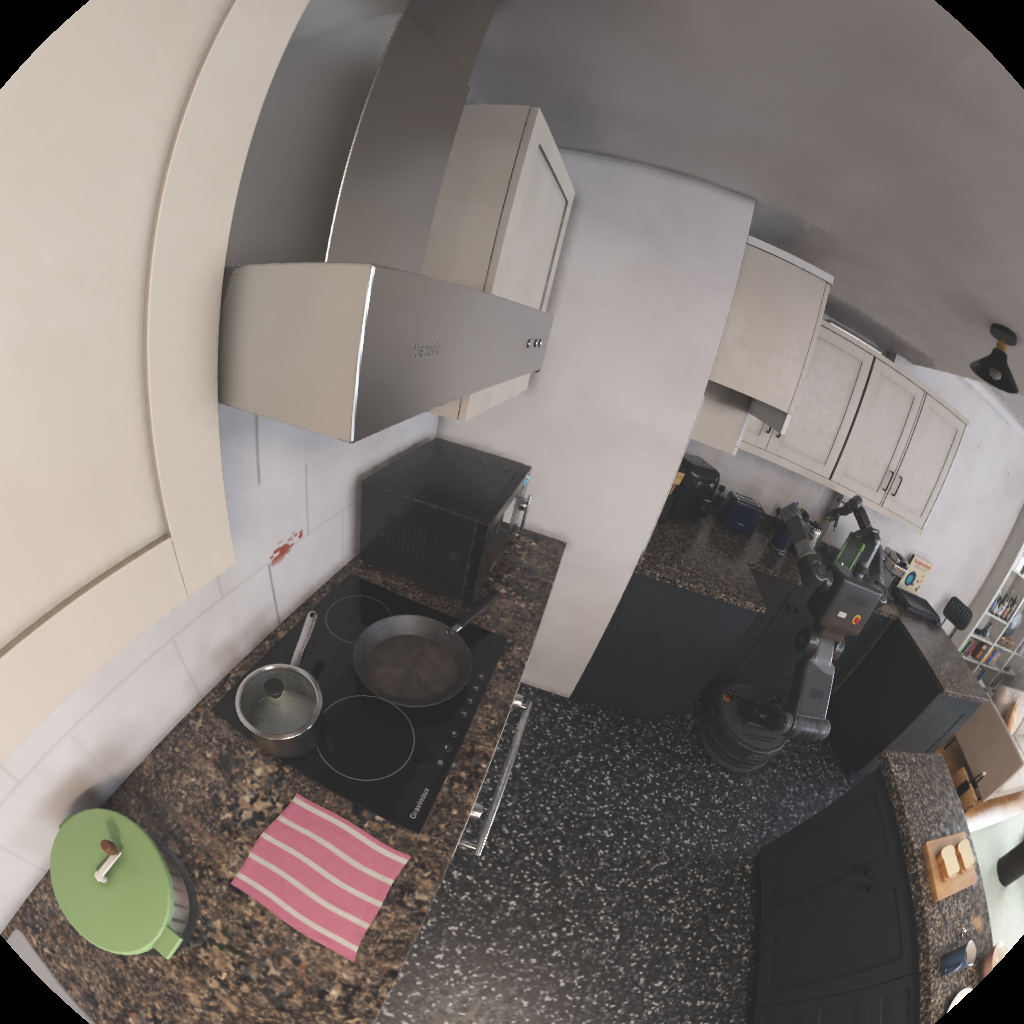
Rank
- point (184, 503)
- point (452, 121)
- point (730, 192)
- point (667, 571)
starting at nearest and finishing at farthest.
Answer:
1. point (184, 503)
2. point (452, 121)
3. point (730, 192)
4. point (667, 571)

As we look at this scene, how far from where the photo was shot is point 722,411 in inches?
62.77

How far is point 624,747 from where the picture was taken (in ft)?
5.673

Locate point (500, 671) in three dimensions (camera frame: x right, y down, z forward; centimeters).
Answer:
(-2.9, 40.2, 95.3)

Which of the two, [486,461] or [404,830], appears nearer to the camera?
[404,830]

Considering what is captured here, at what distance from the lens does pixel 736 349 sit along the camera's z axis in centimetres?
112.6

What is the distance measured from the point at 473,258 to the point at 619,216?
0.716 metres

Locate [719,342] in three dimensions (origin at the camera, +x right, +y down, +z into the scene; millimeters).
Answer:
(693, -566, 1131)

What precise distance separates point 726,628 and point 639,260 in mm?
1523

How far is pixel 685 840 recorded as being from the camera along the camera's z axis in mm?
1266

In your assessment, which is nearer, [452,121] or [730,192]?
[452,121]

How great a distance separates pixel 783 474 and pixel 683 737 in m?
1.745

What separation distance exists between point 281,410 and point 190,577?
0.175 metres

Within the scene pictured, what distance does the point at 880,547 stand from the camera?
4.775 feet

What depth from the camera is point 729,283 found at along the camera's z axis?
1036 millimetres

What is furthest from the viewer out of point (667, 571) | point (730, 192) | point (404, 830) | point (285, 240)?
point (667, 571)

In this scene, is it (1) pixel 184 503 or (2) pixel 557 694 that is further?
(2) pixel 557 694

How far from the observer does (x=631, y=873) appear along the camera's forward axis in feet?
3.689

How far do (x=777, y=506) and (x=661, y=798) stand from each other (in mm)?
1945

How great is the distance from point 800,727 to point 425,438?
1.991m

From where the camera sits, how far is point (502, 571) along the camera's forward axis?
1.329 meters

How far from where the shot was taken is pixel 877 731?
1.419 metres

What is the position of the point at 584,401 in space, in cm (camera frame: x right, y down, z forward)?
(25.4, -38.6, 134.8)
